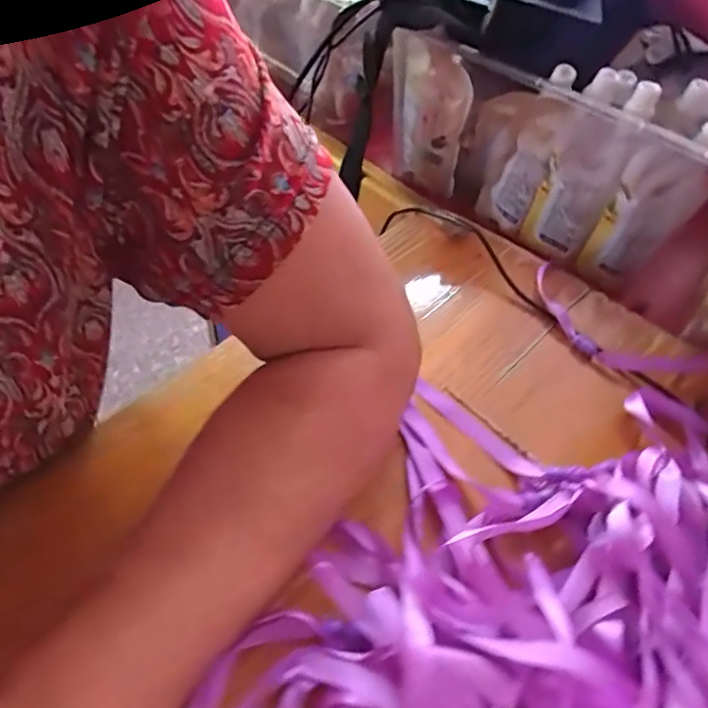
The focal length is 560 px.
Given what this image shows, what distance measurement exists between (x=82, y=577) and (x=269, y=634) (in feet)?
0.394

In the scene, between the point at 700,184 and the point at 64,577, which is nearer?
the point at 64,577

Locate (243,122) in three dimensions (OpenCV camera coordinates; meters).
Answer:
(-0.041, -0.086, 0.207)

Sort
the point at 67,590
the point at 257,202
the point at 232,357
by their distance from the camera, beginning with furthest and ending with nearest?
the point at 232,357 > the point at 67,590 > the point at 257,202

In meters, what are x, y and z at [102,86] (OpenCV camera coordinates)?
(-0.083, -0.088, 0.185)

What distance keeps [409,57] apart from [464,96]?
64mm

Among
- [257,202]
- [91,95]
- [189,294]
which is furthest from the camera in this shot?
[189,294]

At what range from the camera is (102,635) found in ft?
0.659

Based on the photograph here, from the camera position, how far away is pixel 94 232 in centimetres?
22.3

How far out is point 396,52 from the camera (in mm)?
475

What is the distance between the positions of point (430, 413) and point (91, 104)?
0.223 m

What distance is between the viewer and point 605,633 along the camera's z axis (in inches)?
9.01

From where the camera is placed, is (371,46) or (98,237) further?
(371,46)

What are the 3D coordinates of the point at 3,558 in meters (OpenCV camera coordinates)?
(-0.175, 0.102, 0.282)

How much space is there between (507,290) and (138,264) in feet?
0.835

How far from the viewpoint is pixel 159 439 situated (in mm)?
330

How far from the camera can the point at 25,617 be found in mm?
276

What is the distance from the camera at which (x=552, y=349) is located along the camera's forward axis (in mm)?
375

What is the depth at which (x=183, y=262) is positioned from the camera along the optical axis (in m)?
0.228

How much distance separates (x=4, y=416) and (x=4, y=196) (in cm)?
9.9

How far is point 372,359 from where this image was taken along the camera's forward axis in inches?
10.16

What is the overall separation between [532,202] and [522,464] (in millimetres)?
257

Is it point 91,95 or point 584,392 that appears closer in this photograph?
point 91,95
